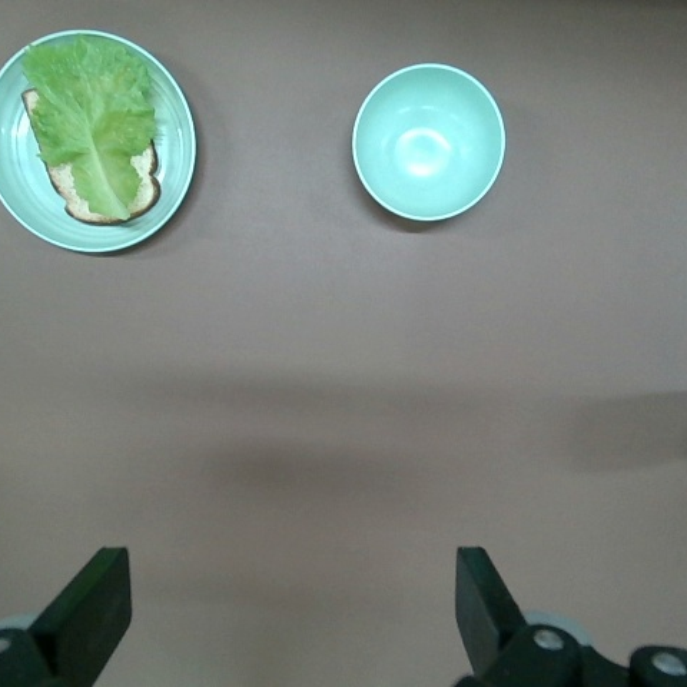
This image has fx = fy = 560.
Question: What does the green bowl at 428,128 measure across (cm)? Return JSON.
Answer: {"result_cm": 13.6}

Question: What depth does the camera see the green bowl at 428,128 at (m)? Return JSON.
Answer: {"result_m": 0.527}

